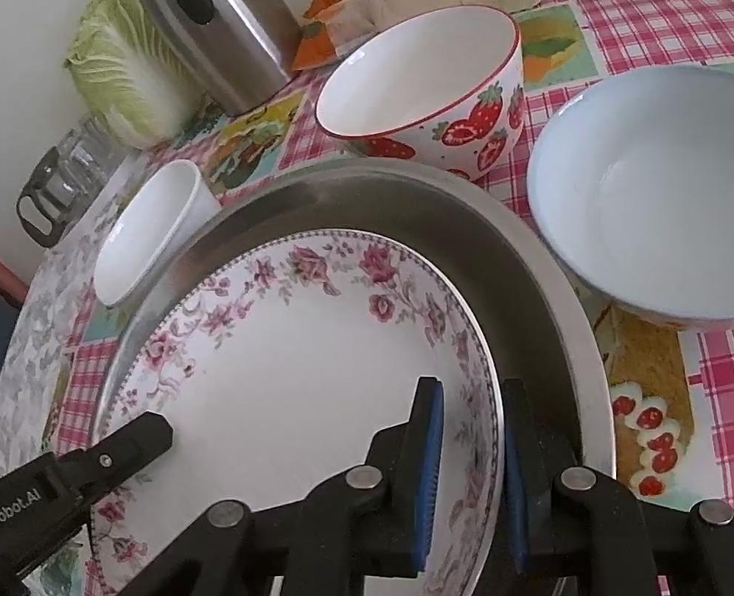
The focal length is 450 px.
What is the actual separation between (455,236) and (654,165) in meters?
0.089

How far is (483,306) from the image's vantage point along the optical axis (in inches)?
5.15

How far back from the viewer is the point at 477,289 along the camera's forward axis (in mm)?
134

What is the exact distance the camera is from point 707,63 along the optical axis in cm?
18.4

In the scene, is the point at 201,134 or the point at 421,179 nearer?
the point at 421,179

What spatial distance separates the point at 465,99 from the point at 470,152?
32 mm

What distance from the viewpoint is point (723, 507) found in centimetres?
5.5

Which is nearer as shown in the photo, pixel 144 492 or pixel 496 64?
pixel 144 492

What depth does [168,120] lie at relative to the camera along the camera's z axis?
1.639ft

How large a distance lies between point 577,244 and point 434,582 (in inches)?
4.64

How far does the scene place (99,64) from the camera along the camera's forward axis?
40.8 centimetres

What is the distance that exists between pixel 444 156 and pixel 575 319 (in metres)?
0.118

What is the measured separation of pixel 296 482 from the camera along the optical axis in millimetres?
170

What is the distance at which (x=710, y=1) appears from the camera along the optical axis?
0.659 ft

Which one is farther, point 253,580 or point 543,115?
point 543,115

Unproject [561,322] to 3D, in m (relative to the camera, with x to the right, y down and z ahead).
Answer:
(0.049, 0.007, 0.108)

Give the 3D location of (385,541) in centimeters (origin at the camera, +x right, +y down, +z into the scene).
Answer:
(0.1, 4.2, 7.1)

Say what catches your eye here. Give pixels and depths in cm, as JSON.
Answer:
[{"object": "strawberry bowl", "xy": [433, 85], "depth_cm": 24.5}, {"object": "white bowl", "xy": [147, 232], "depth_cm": 32.7}, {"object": "steel pan", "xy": [530, 253], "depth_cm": 12.2}, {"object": "floral plate", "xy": [279, 365], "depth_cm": 19.9}, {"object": "pale blue bowl", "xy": [690, 194], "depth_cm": 13.5}]
